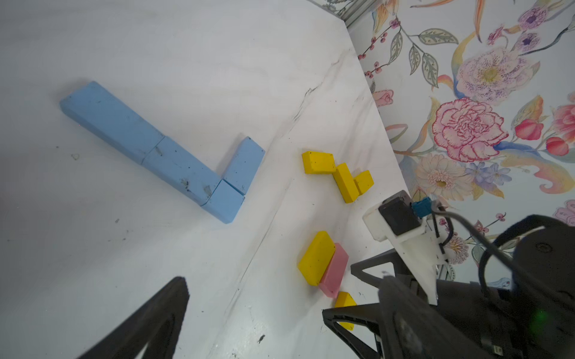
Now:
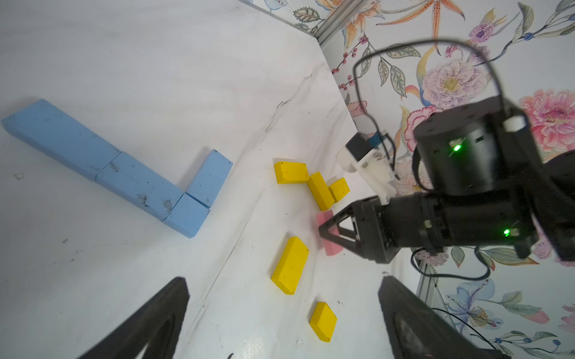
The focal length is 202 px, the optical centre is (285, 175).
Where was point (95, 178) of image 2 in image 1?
[142, 162]
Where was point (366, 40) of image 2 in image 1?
[397, 24]
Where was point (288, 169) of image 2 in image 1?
[317, 160]
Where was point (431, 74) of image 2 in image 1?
[469, 63]
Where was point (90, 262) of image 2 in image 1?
[139, 242]
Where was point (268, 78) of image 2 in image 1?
[297, 64]
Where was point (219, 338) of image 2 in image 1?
[252, 320]
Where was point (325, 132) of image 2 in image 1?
[351, 122]
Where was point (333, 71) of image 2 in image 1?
[359, 57]
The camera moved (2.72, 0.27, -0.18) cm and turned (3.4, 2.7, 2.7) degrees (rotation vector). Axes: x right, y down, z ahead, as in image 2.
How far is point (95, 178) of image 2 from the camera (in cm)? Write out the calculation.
Same point in image 1: (142, 162)
Lens distortion: small
Corrected for the turn = (142, 162) rotated by (-3.4, -2.7, -2.7) degrees = (127, 181)
Shift in x = 127 - 95 = 32 px
Pixels from centre = 127 - 285 = -158 px
Depth = (focal length * move right - pixels from centre * move ahead) / shift = (202 * 2.72 - (-158) * (-0.18)) / 32 = (549.44 - 28.44) / 32 = 521 / 32 = 16.3 cm
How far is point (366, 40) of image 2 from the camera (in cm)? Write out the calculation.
Same point in image 1: (397, 24)
Lens distortion: small, but non-square pixels can throw off triangulation
Depth ≈ 59.9 cm
